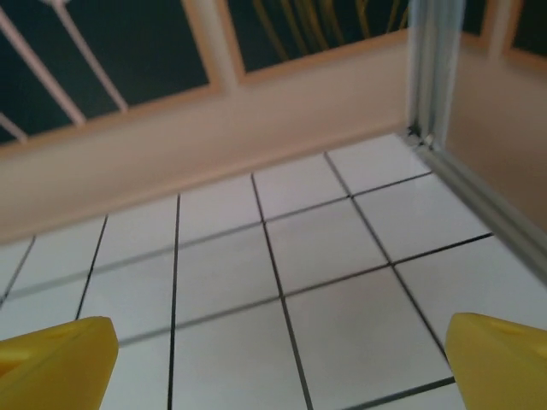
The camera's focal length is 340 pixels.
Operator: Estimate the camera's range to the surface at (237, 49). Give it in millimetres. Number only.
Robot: 391
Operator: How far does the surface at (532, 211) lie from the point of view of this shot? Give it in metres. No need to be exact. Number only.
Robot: 0.31
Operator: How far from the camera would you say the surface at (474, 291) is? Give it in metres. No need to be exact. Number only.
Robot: 0.26
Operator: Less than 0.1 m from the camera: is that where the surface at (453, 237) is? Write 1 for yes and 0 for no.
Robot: 0
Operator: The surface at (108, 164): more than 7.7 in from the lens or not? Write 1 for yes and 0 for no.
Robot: 1
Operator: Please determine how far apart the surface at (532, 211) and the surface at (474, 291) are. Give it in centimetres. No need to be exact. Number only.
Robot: 11
